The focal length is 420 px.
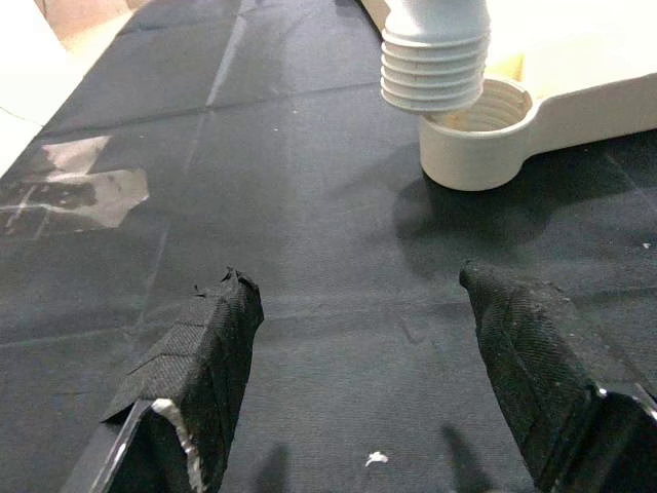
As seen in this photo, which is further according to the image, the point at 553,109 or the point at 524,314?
the point at 553,109

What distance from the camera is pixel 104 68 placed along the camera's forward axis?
0.427 metres

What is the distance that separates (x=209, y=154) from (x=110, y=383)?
16.4 cm

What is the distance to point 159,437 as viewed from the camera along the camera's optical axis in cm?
6.1

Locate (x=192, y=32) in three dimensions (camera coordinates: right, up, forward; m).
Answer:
(-0.155, 0.238, 0.460)

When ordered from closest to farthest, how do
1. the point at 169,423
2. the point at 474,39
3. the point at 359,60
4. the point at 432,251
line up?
the point at 169,423, the point at 474,39, the point at 432,251, the point at 359,60

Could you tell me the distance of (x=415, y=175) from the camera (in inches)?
9.45

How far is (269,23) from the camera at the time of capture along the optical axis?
1.464 feet

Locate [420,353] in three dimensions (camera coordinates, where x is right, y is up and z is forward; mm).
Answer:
(35, -43, 166)

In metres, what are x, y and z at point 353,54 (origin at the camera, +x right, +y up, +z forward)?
(0.019, 0.167, 0.363)

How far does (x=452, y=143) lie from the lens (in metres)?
0.206

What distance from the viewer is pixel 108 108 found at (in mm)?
364

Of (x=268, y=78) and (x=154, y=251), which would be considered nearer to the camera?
(x=154, y=251)

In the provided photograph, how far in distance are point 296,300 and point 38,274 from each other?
0.497 feet

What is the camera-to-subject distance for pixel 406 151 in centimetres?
25.7

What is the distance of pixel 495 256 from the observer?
193mm

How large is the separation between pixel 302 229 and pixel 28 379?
14.5 centimetres

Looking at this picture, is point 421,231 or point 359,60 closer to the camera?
point 421,231

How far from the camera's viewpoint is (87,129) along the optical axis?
34.3cm

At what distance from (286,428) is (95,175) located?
23.7cm

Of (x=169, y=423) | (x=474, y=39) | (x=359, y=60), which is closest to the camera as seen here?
(x=169, y=423)

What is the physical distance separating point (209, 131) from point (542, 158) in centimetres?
22.5
